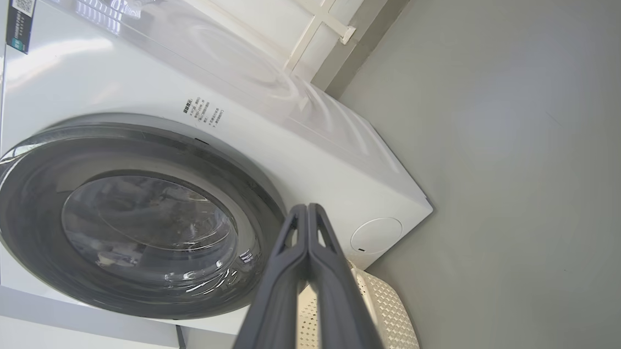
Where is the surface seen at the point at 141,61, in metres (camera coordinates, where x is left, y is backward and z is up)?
(0.197, -0.298, 0.131)

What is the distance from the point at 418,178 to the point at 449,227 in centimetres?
13.9

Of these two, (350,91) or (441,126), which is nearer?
(441,126)

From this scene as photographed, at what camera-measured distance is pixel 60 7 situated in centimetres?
25.6

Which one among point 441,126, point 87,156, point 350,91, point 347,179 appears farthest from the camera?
point 350,91

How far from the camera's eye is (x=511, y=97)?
485 millimetres

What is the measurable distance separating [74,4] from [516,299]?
0.66 meters

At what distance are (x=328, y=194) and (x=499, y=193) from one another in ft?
0.91

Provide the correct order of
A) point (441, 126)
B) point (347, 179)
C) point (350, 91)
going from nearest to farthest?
1. point (347, 179)
2. point (441, 126)
3. point (350, 91)

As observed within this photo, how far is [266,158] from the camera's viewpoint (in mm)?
402

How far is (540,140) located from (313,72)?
93.7cm

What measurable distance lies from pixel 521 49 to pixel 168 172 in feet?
2.13

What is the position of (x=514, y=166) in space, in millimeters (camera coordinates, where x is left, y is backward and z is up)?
(-330, -441, 13)

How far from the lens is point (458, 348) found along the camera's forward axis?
0.41m

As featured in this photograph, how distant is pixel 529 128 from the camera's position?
1.443 ft

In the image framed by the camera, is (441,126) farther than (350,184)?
Yes

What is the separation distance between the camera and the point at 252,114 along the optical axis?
35.6 cm

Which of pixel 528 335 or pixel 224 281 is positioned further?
pixel 224 281

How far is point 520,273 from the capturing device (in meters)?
0.38

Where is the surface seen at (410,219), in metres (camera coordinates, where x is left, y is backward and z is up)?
(-0.193, -0.525, -0.087)

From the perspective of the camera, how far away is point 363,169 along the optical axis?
1.490 feet

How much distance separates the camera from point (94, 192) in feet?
1.32

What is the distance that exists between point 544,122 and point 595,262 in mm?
216
